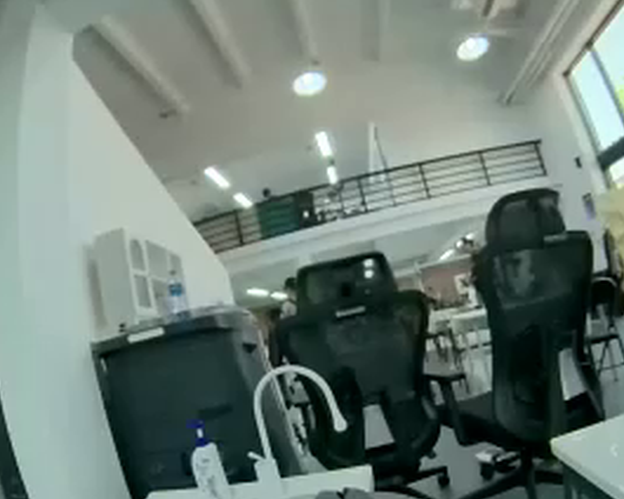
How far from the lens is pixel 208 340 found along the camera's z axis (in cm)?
113.0

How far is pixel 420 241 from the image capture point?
6116 millimetres

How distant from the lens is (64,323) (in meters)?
0.986

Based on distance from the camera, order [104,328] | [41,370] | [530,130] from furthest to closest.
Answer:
[530,130] > [104,328] > [41,370]

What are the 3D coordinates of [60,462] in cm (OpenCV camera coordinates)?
(-72.2, 56.6, 76.8)

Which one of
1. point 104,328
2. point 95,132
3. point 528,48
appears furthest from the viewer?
point 528,48

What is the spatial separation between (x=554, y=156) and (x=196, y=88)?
6432mm

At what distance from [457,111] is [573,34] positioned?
229.3 cm

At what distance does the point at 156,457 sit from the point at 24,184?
3.263 ft

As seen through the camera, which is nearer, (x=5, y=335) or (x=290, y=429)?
(x=5, y=335)

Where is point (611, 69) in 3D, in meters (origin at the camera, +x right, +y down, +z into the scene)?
(4.218, -2.806, 4.097)

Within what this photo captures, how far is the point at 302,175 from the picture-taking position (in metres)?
6.372

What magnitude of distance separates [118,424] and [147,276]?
1630 millimetres

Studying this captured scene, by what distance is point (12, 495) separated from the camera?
3.561 feet

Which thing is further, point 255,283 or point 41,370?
point 255,283

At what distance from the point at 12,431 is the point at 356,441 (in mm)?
1128

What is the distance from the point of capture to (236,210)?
6363 mm

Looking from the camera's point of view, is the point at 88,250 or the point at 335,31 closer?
the point at 88,250

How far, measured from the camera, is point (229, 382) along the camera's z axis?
110.2 centimetres

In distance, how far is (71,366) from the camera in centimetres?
95.5

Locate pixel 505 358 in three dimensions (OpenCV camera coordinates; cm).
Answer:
(57.1, 30.8, 93.1)

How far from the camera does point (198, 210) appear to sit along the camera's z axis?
6.463 meters

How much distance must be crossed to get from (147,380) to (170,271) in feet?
6.642
